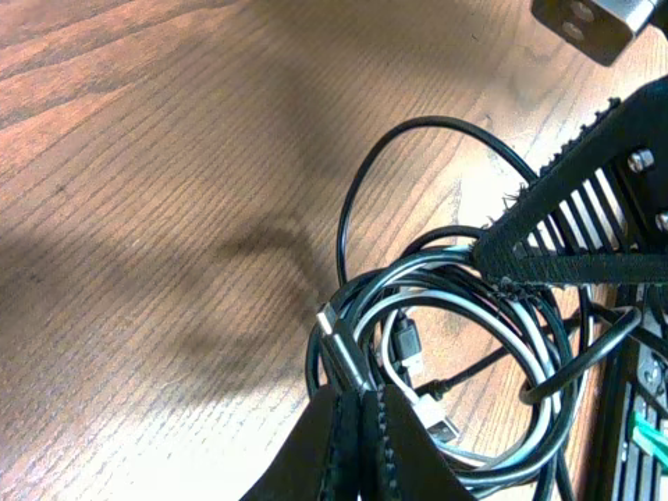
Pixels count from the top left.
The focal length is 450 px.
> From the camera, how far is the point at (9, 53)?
20.0 centimetres.
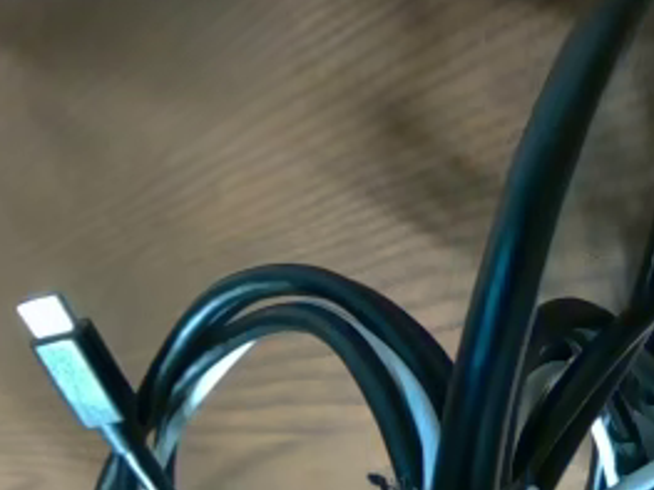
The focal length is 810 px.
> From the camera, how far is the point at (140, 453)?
13.8 centimetres.
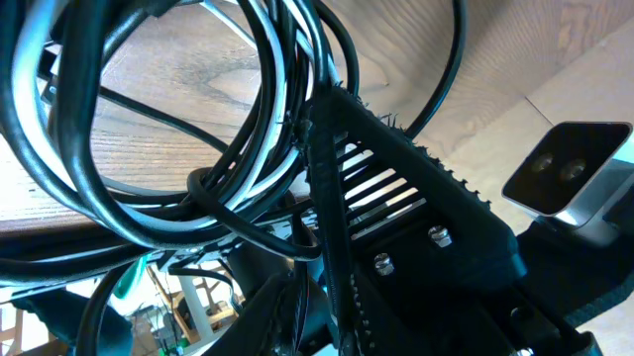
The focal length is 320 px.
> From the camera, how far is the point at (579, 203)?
11.2 centimetres.
